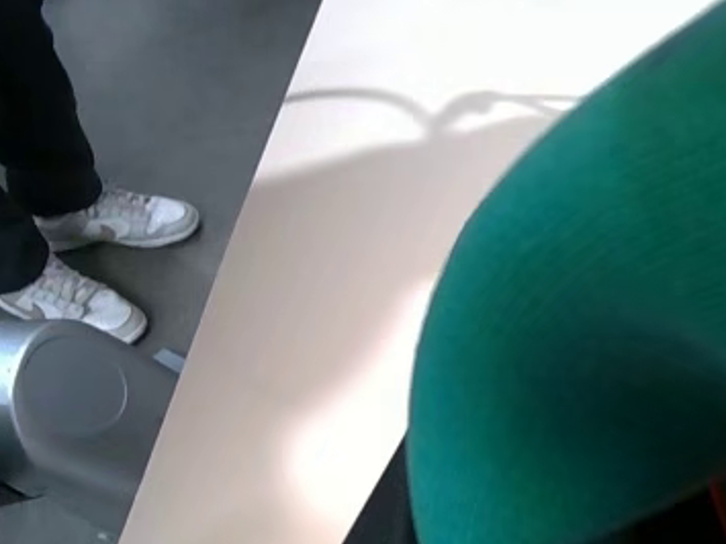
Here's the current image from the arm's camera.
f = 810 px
**Question:** From the camera's point of view, is pixel (x=301, y=524) or pixel (x=299, y=117) farther away?
**Answer:** Pixel (x=299, y=117)

**Question:** quick q: pixel (x=268, y=318) under 67 cm from the cam?
**Answer:** Yes

**Question:** is pixel (x=201, y=504) closer than 50 cm to the camera
**Answer:** Yes

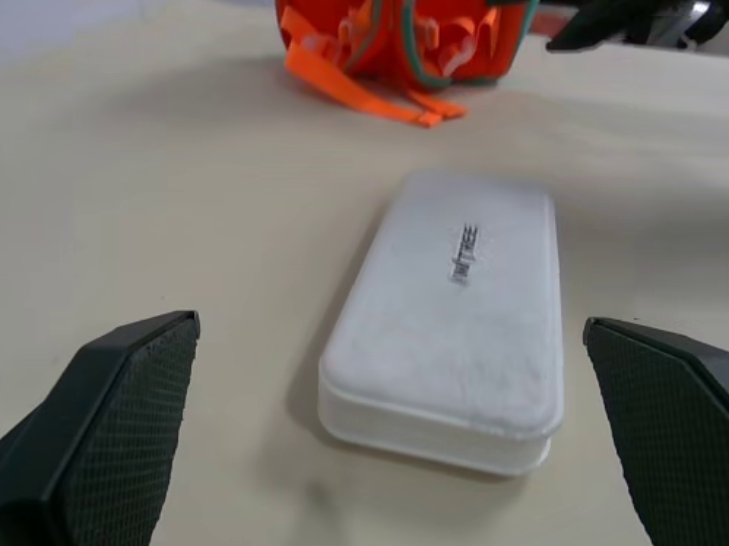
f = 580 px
**Question:** From the camera's point of view, is the backpack at (x=398, y=12) or the box at (x=463, y=311) farther away?
**Answer:** The backpack

**Question:** quick q: pixel (x=643, y=435) under 4.4 cm from the cam?
**Answer:** No

**Question:** is pixel (x=659, y=454) closer than 10 cm to the camera
**Answer:** Yes

